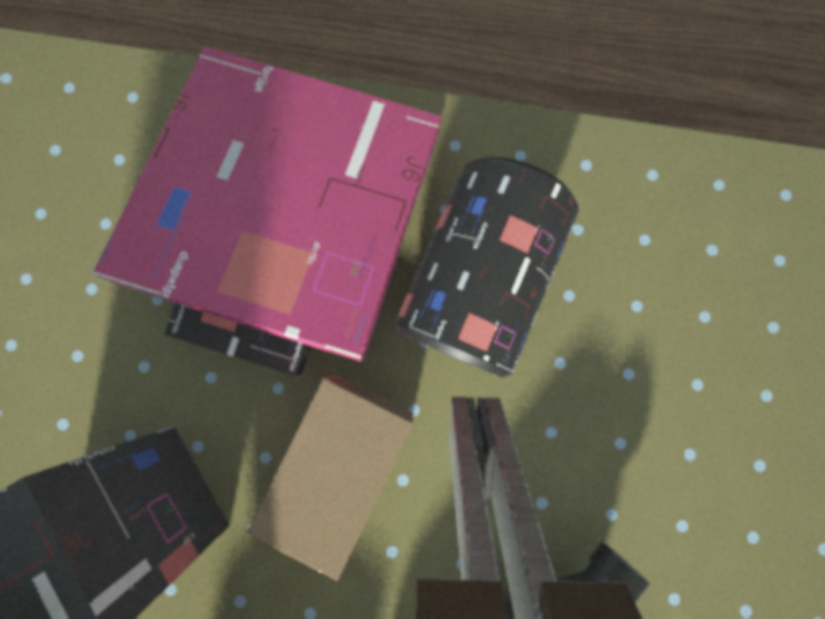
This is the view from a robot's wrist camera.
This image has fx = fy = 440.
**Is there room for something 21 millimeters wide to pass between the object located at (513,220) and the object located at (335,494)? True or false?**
True.

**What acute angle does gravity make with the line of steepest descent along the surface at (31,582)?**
90 deg.

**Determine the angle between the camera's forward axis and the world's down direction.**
4 deg.

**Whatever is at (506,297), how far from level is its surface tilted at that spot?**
20 deg.

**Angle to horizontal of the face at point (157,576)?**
90 deg.

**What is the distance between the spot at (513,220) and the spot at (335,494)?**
181 millimeters.

